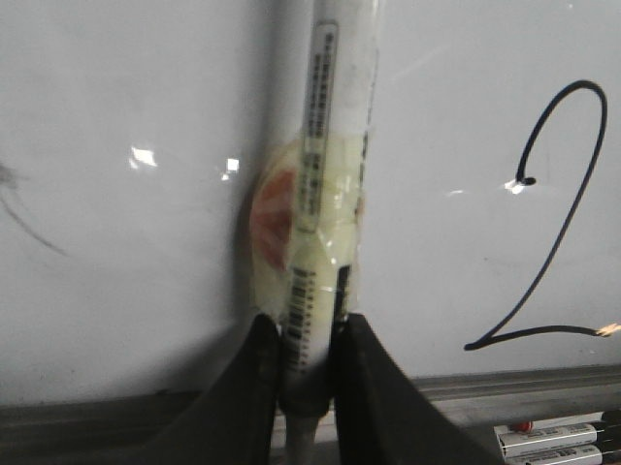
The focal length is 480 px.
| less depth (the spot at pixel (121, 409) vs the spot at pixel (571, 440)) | the spot at pixel (121, 409) |
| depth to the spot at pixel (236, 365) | 8.7 centimetres |
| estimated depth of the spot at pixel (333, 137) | 9.0 centimetres |
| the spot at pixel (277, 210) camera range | 10.4 centimetres |
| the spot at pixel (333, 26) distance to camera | 8.7 centimetres |
